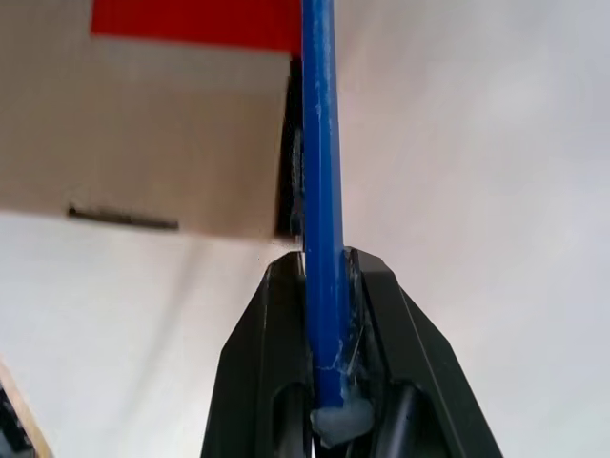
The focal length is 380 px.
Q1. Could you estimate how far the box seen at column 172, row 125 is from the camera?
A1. 4 in

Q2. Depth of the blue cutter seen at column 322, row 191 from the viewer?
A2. 3 in

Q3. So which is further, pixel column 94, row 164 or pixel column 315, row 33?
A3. pixel column 94, row 164

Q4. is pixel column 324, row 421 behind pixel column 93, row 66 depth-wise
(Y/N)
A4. N

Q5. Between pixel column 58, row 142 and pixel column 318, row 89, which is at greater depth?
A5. pixel column 58, row 142

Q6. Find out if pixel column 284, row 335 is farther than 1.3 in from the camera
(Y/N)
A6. Y

